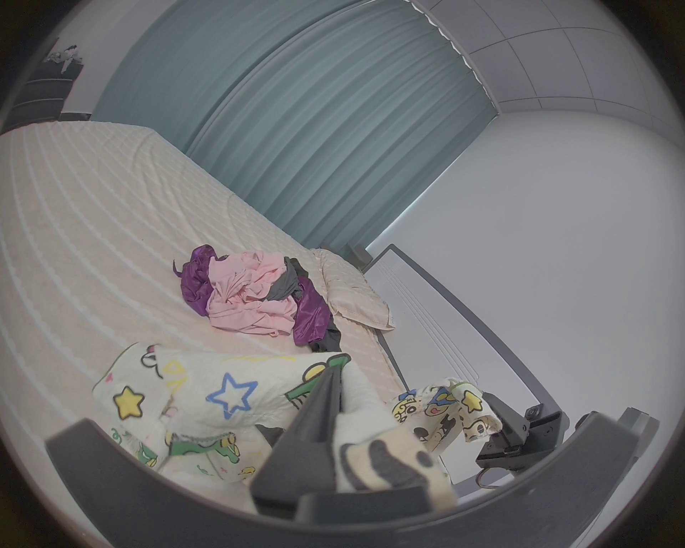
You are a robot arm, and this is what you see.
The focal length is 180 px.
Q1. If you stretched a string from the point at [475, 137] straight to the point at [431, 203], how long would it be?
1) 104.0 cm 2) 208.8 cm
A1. 1)

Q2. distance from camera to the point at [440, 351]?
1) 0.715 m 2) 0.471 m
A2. 1)

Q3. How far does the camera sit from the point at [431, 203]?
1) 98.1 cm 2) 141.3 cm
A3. 2)

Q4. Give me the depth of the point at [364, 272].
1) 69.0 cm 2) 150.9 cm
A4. 2)

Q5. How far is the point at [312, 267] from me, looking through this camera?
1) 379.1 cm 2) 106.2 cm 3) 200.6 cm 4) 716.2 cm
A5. 2)

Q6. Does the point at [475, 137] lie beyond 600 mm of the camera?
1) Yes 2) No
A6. 1)

